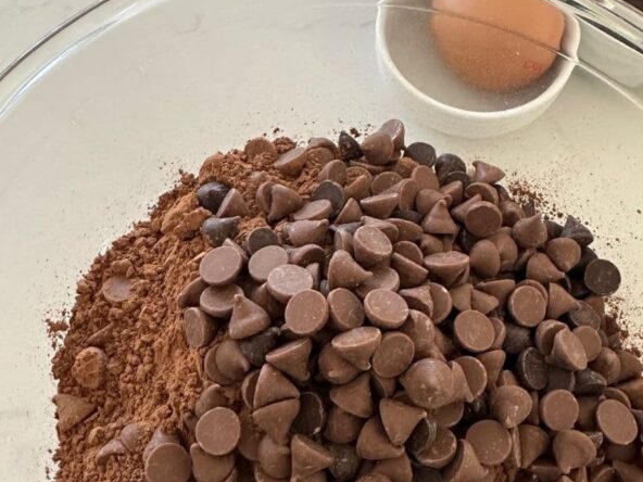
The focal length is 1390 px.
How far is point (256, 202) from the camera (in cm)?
48.2
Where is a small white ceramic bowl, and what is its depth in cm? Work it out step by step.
Position in the image: (441, 81)
Endpoints: (376, 24), (541, 113)
Size in pixels = √((541 - 376)² + (113 - 24)²) = 187 px
Real size ≈ 7.1 cm
Distance from the camera = focal length · real size / size in pixels = 1390 · 7.1 / 187 = 52.8 cm
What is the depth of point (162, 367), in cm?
45.2
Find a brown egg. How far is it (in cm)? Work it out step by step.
Position in the image: (494, 32)
Endpoints: (431, 3), (554, 60)
Size in pixels = √((554 - 431)² + (60 - 3)²) = 136 px
Real size ≈ 5.1 cm
Distance from the camera = focal length · real size / size in pixels = 1390 · 5.1 / 136 = 52.1 cm
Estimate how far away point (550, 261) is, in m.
0.476
